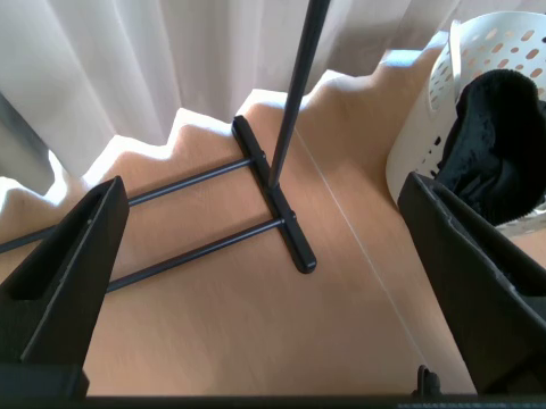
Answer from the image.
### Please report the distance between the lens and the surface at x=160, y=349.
72.4 cm

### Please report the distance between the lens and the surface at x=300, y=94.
56.1 cm

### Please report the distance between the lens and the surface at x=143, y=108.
73.7 cm

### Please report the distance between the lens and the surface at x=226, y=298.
78.0 cm

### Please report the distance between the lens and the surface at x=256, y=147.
90.1 cm

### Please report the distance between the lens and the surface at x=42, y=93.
59.1 cm

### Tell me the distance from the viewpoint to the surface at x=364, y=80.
106.8 cm

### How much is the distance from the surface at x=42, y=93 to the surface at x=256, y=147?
46.7 cm

